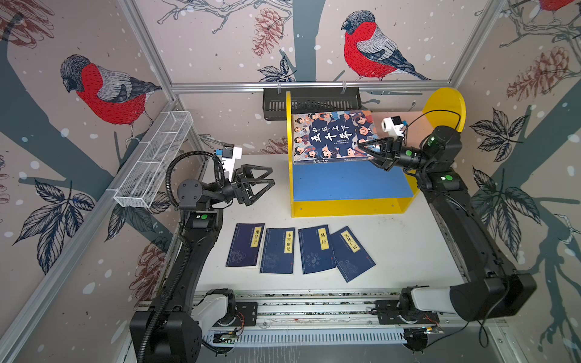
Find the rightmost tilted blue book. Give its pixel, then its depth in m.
(350, 256), 0.858 m
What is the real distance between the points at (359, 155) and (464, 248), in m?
0.304
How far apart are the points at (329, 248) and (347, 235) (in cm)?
10.2
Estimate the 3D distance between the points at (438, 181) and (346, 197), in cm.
40.1
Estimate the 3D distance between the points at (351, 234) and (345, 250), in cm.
7.6
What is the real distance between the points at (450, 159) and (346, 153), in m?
0.240
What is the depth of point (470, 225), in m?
0.458
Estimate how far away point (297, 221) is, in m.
0.973
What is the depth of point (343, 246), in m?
0.882
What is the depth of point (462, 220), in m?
0.468
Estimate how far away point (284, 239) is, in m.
0.904
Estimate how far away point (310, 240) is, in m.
0.898
